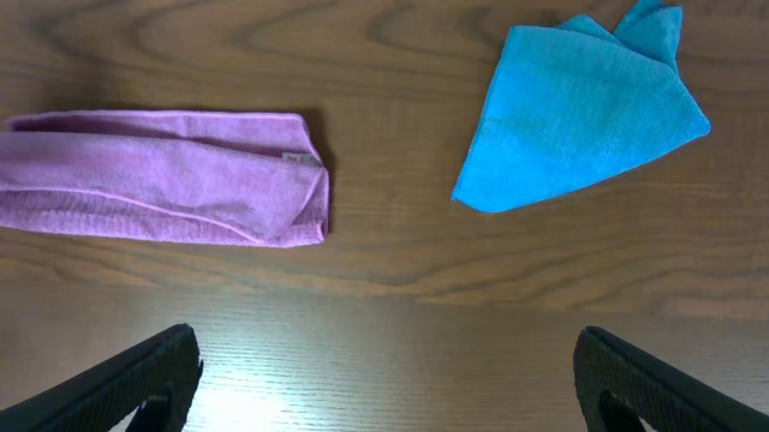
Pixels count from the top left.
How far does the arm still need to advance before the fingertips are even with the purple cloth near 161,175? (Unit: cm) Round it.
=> 27 cm
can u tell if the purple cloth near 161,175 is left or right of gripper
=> left
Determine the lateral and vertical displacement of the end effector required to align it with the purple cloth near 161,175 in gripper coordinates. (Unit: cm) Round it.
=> left by 21 cm, down by 5 cm
